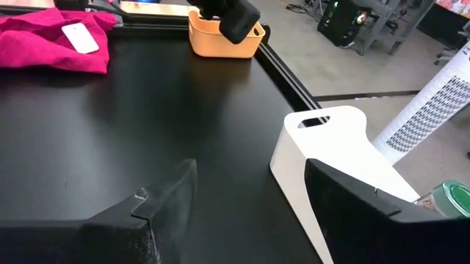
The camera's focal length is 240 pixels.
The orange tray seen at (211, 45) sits 41.8 cm from the gripper's fingertips.
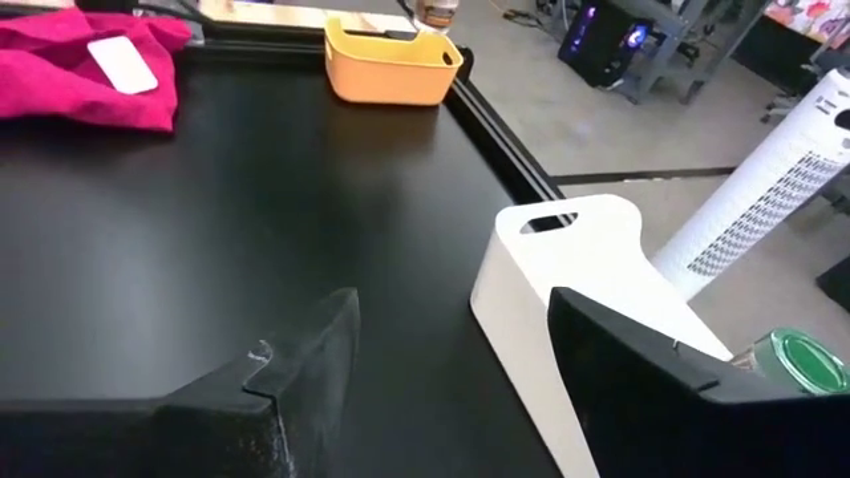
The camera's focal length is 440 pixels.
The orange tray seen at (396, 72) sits 42.2 cm from the gripper's fingertips.
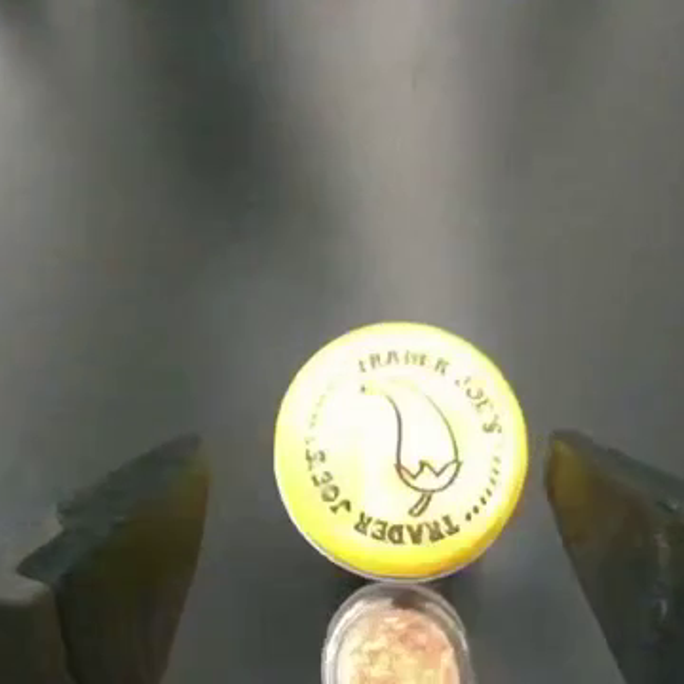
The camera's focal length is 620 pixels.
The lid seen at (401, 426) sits 1.0 cm from the gripper's fingertips.
